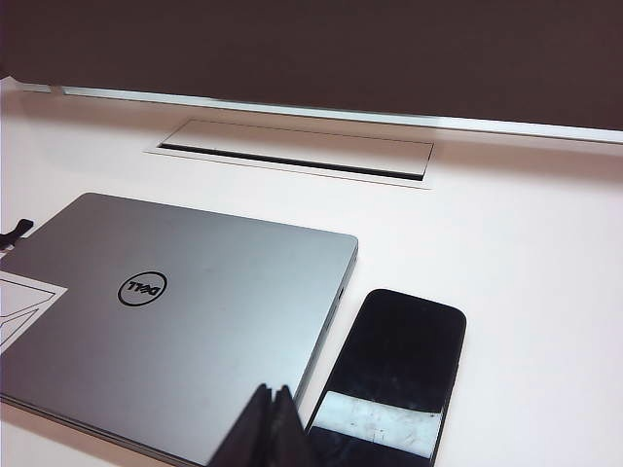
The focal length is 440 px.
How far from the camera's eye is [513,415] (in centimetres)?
29.2

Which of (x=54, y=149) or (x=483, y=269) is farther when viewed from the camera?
(x=54, y=149)

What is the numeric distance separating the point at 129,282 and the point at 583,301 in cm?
38.1

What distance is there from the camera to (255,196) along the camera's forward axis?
515 mm

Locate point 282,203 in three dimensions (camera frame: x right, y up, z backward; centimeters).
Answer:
(-3.9, 3.2, -50.1)

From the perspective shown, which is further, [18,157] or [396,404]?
[18,157]

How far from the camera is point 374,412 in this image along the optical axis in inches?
11.35

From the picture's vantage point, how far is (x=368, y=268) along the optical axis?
40.9 centimetres

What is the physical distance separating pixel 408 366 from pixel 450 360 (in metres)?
0.03

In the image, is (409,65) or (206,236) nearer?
(206,236)

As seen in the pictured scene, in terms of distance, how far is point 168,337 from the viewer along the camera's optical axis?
33.6cm

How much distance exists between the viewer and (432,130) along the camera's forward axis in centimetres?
61.4

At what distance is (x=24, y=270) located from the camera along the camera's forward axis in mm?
406

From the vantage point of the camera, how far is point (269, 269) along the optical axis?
389mm

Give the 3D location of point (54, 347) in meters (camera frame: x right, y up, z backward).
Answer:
(-0.199, -0.088, -0.336)

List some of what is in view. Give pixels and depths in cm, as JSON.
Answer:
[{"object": "phone", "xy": [391, 375], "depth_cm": 30.8}]

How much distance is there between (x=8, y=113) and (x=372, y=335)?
777 millimetres

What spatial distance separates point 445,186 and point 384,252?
5.36 inches
